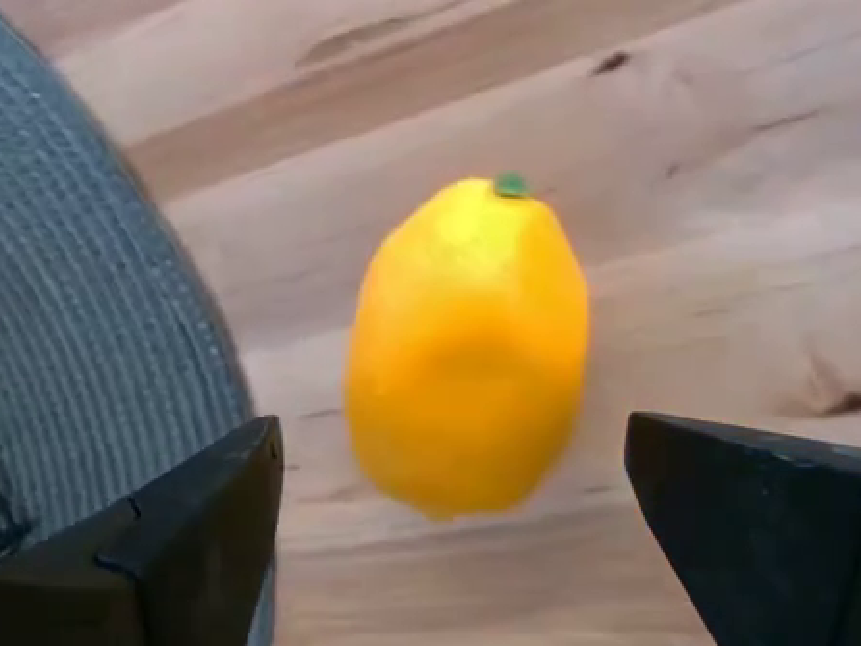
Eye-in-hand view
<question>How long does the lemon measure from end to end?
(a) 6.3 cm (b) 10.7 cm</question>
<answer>a</answer>
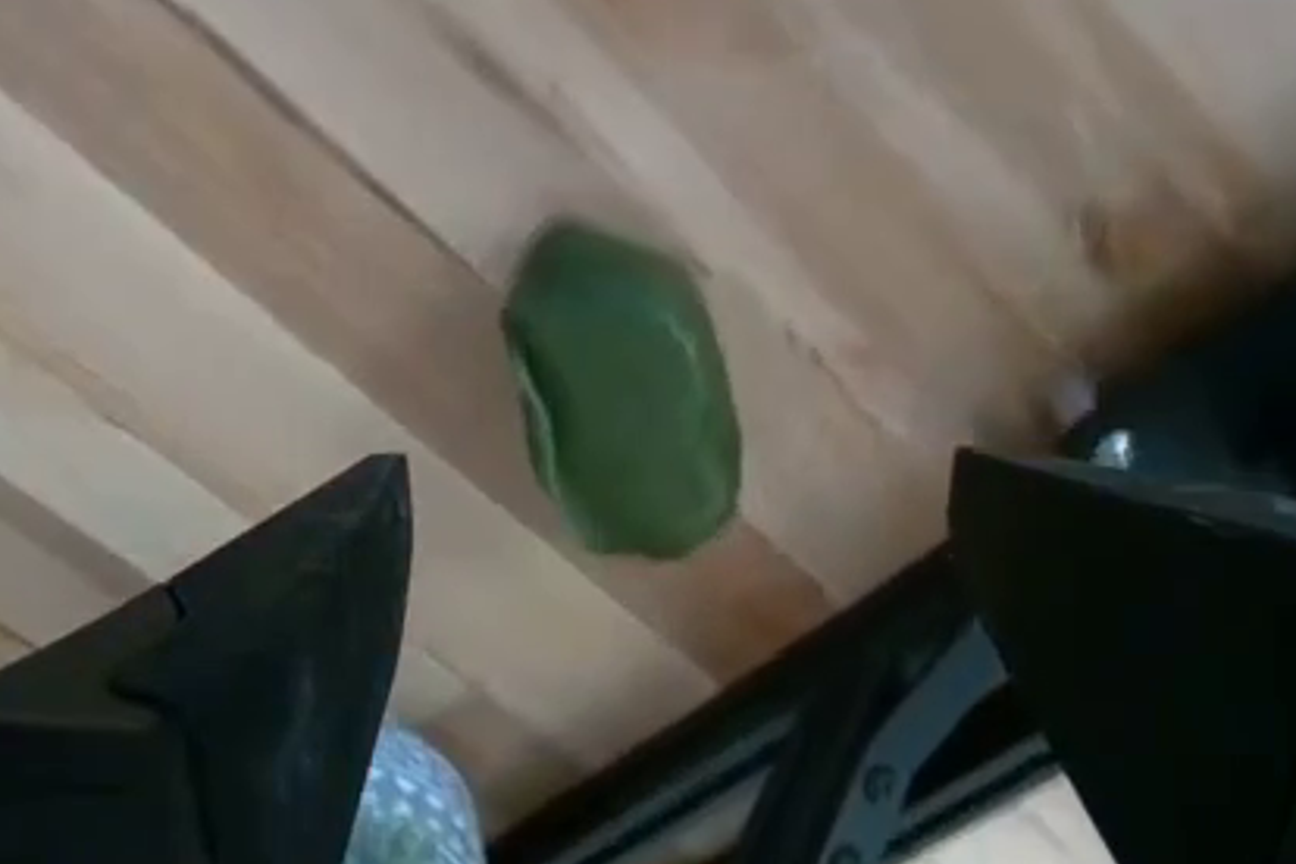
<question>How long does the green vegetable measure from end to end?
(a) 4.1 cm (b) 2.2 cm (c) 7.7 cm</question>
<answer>c</answer>
